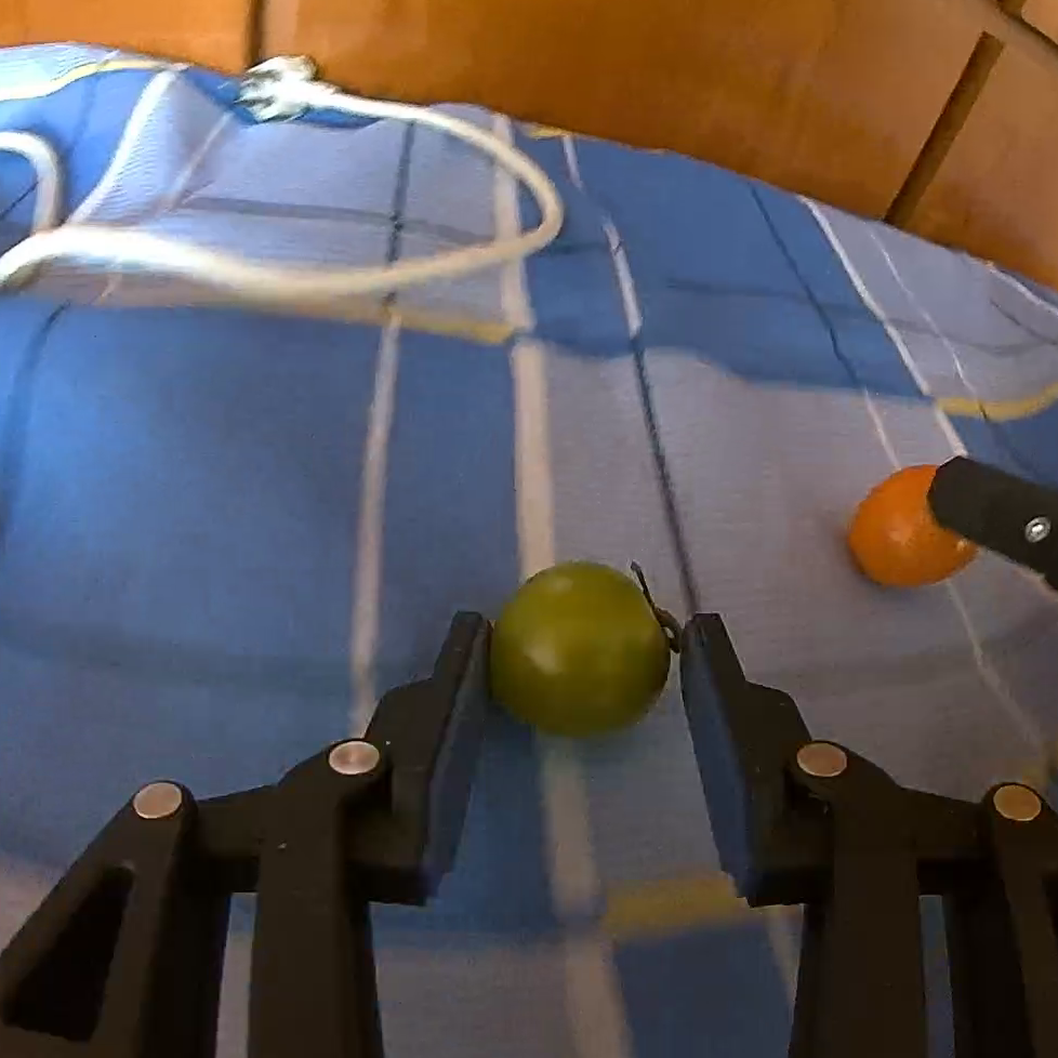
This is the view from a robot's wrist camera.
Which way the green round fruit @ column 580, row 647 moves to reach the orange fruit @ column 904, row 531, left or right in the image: right.
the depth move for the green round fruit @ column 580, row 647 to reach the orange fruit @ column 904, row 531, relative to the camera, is farther
